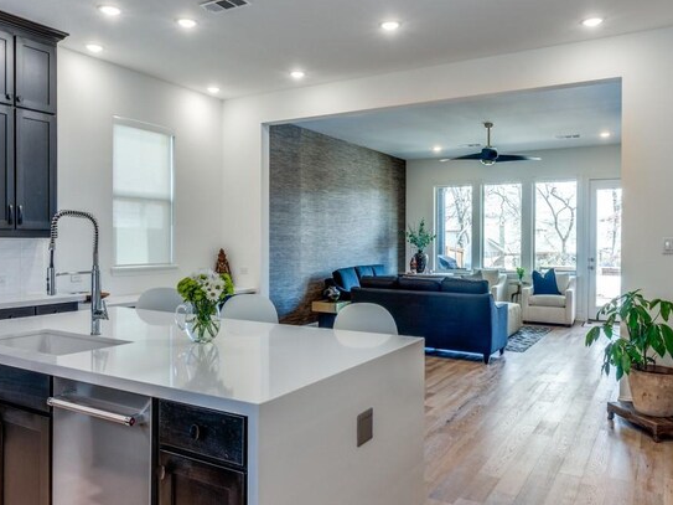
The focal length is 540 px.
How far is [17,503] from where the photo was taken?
2.06 metres

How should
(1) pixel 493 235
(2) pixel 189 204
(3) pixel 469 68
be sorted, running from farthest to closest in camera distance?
(1) pixel 493 235, (2) pixel 189 204, (3) pixel 469 68

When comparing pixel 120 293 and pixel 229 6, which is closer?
pixel 229 6

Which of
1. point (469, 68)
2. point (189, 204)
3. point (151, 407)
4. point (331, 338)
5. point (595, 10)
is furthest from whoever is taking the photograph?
point (189, 204)

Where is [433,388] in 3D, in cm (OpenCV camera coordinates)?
(84, 118, 473)

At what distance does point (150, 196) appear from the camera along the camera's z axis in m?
5.43

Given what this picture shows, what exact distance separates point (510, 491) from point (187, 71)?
4.51 m

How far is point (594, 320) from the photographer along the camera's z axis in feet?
28.7

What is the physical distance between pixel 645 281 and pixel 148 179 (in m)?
4.51

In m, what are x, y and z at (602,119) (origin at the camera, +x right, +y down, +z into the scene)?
(3.41, -1.70, 6.92)

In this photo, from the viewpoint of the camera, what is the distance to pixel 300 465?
159 centimetres

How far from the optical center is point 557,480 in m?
2.96

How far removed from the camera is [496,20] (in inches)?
156

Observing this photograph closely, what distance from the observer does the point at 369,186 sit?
9424 mm

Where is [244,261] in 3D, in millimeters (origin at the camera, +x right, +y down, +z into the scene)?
(-1049, 97, 6216)

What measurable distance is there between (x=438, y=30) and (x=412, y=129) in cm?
346

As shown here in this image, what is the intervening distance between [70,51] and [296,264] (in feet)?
12.0

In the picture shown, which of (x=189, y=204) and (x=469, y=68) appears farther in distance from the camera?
(x=189, y=204)

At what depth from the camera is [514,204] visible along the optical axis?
9606mm

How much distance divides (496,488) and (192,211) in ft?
13.9

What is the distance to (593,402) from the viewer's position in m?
4.36

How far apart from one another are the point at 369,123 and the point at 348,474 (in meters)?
5.96

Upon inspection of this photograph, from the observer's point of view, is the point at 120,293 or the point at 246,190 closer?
the point at 120,293
